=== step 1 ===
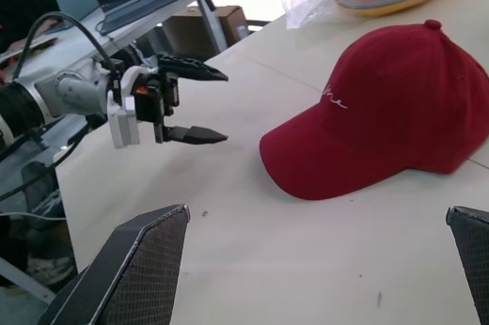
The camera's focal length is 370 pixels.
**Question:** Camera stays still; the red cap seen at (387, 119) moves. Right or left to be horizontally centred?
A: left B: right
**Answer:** A: left

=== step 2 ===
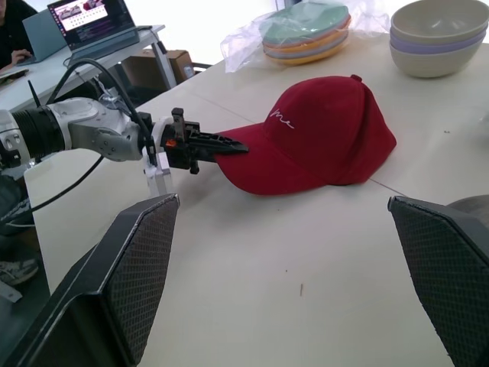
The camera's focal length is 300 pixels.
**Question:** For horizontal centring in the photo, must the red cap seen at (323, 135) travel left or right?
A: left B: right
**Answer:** A: left

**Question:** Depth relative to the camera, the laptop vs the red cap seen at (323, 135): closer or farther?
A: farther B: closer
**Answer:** A: farther

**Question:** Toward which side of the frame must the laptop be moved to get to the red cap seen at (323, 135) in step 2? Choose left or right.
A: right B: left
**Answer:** A: right

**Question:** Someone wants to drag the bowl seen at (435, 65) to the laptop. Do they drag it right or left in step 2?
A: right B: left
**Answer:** B: left

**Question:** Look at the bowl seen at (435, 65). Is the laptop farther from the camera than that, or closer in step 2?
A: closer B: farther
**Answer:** B: farther

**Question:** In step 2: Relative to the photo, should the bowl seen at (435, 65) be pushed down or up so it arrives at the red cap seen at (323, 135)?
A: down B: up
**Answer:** A: down

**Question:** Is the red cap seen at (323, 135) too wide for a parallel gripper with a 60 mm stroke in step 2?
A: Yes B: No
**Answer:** A: Yes

